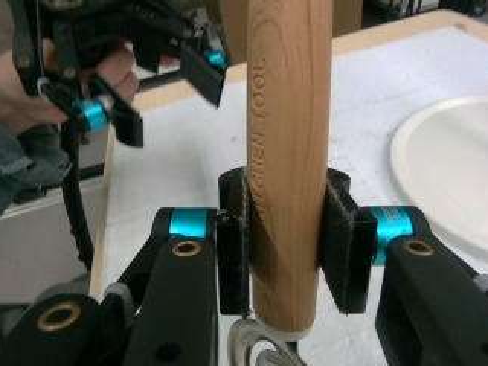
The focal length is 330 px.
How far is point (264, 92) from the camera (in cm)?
8.5
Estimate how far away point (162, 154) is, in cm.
38.0
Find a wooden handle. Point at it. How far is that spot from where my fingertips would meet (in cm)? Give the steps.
Where the fingertips would meet: pixel (273, 201), depth ≈ 11.2 cm
Wooden handle: pixel (288, 23), depth ≈ 8.0 cm
Ahead = object depth − fingertip depth = 8.0 − 11.2 = -3.2 cm
Right of the fingertips ≈ 0.1 cm
Down from the fingertips ≈ -4.5 cm
Distance = √(ahead² + right² + down²) = √((-3.2)² + 0.1² + (-4.5)²) = 5.5 cm
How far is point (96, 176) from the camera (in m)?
1.421
